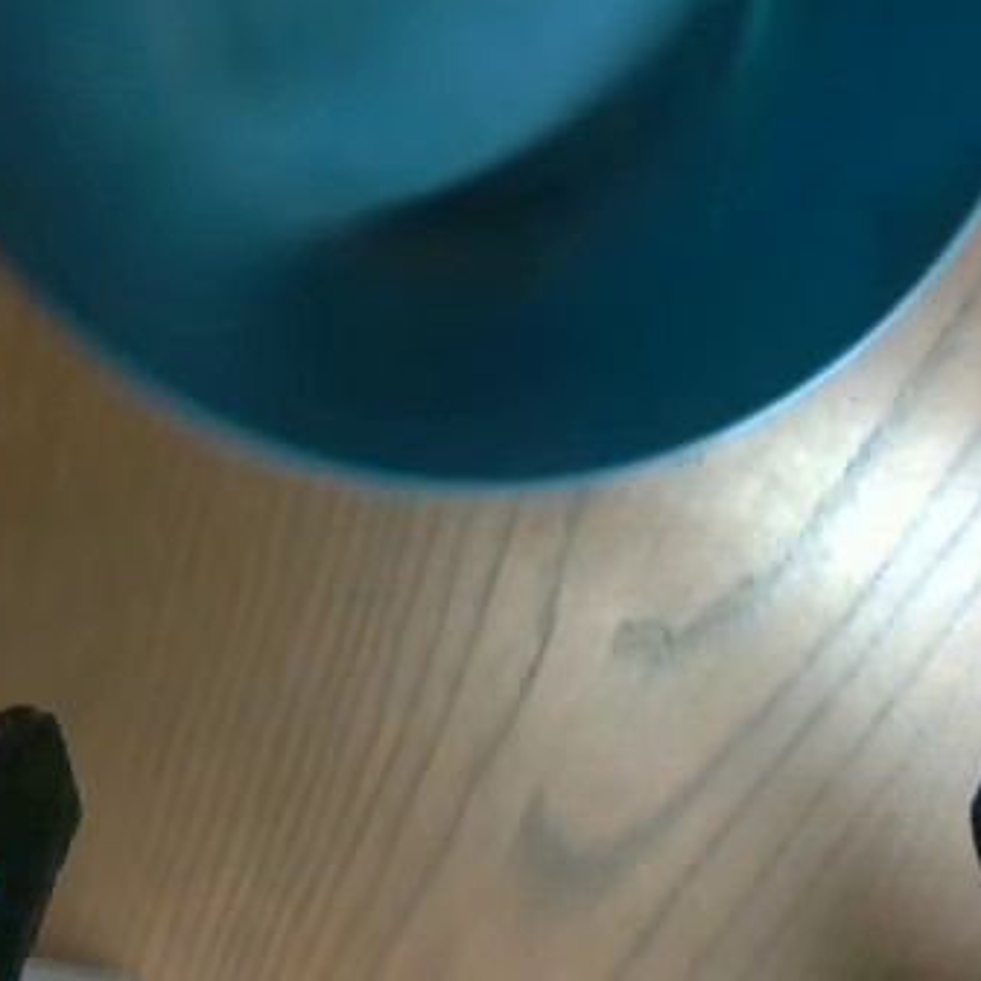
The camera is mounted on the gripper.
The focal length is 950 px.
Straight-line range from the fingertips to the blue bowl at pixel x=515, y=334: 4.5 inches.
